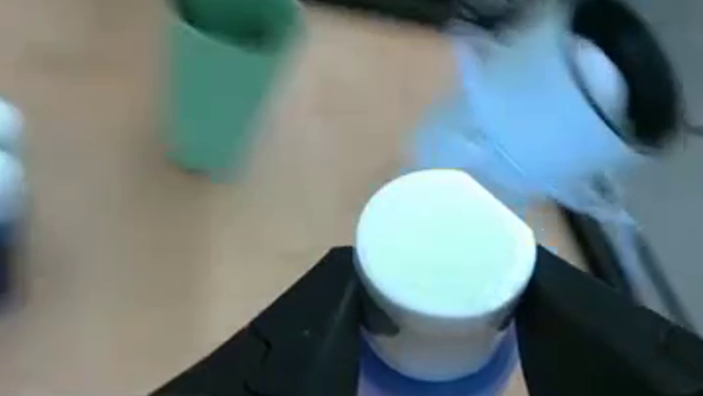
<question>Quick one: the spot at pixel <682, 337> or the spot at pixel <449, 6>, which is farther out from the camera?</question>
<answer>the spot at pixel <449, 6></answer>
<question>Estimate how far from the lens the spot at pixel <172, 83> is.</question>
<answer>397 mm</answer>
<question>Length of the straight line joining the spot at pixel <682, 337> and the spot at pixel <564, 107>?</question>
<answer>287 mm</answer>
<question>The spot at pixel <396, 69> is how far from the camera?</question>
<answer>614 mm</answer>
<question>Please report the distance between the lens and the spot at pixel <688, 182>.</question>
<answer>2205 mm</answer>
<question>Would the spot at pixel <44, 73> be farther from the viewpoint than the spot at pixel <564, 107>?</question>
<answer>yes</answer>
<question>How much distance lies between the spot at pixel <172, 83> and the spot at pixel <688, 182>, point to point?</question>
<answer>2223 mm</answer>
